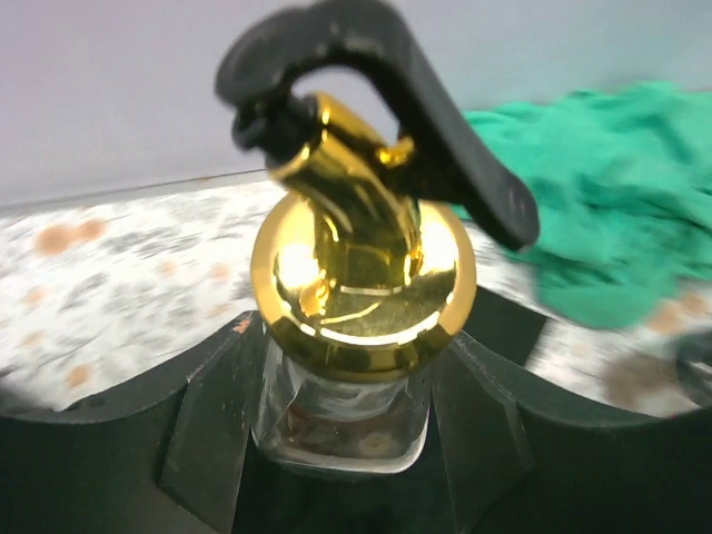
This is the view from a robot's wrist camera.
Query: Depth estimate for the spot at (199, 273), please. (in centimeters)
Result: 46.1
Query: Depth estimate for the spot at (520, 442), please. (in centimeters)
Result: 6.4
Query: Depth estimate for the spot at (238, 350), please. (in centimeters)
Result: 11.3
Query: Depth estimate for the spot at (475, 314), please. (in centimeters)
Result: 43.0
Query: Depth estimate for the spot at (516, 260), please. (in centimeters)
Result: 46.3
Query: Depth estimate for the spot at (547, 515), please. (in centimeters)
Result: 6.1
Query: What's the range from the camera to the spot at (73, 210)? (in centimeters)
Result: 49.7
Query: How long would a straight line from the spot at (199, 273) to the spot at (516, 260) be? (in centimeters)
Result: 33.7
